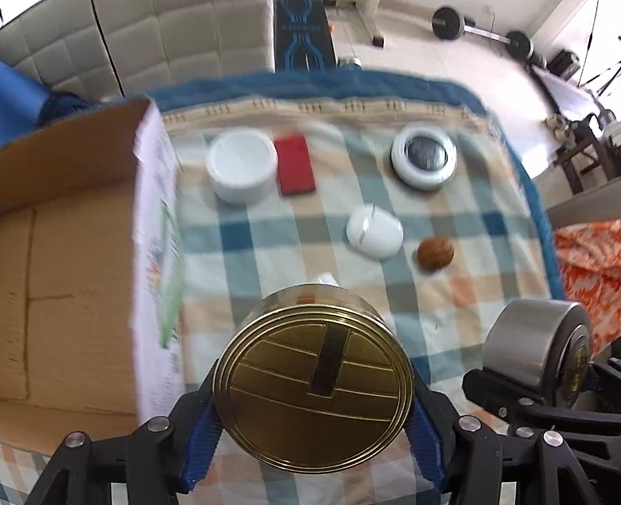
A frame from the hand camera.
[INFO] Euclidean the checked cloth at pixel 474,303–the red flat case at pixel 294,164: 228 mm
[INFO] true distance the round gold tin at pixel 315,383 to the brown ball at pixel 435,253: 221 mm
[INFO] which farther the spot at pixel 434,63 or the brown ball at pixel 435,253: the spot at pixel 434,63
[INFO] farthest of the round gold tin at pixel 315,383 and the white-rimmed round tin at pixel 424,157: the white-rimmed round tin
